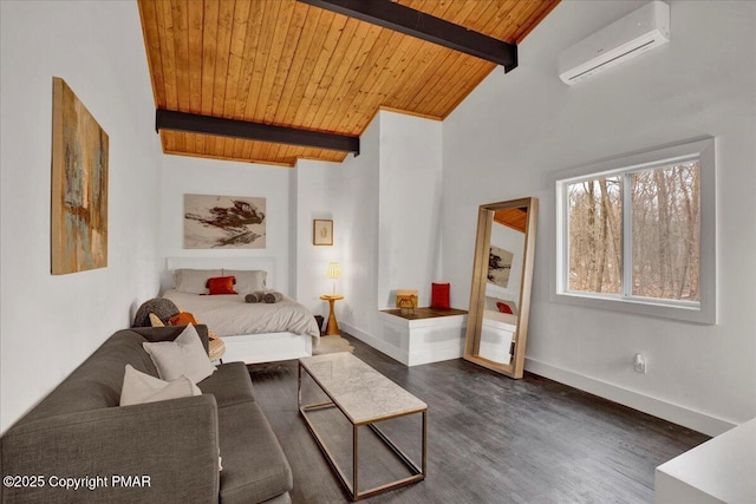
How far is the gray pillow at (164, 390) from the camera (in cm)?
145.2
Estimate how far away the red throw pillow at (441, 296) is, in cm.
491.0
